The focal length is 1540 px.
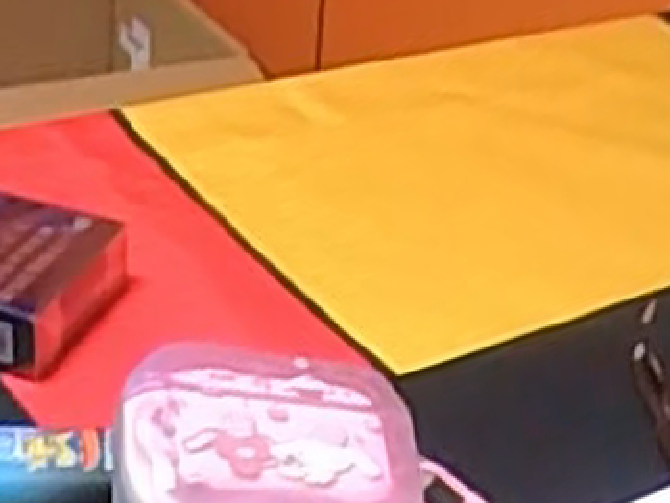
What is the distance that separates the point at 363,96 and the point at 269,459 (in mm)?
236

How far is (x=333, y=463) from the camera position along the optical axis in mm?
328

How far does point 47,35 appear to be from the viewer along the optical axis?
1.13 m

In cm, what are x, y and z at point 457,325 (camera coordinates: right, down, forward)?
(3.4, 2.0, 42.5)

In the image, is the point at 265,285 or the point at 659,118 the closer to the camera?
the point at 265,285

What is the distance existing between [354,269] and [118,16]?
70.6 centimetres

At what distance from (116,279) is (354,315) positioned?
0.07m

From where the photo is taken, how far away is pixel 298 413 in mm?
337

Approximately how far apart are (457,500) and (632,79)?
26.3cm

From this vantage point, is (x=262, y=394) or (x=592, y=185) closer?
(x=262, y=394)

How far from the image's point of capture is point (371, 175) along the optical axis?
1.628ft

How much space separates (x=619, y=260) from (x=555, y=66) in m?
0.13

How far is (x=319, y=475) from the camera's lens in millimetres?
324

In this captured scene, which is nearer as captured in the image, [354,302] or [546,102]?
[354,302]

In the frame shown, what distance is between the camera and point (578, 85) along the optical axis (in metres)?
0.56

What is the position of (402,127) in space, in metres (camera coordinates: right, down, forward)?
(0.023, -0.042, 0.527)

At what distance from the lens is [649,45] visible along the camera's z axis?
23.26 inches

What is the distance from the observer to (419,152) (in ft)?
1.68

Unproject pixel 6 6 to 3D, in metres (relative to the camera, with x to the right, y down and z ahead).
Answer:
(-0.230, -0.172, 1.110)

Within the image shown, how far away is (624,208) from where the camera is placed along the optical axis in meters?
0.49

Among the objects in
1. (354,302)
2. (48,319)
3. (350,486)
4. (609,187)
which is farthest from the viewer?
(609,187)

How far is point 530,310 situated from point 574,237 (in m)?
0.05

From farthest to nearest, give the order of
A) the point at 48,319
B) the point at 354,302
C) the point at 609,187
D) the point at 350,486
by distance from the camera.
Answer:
the point at 609,187, the point at 354,302, the point at 48,319, the point at 350,486
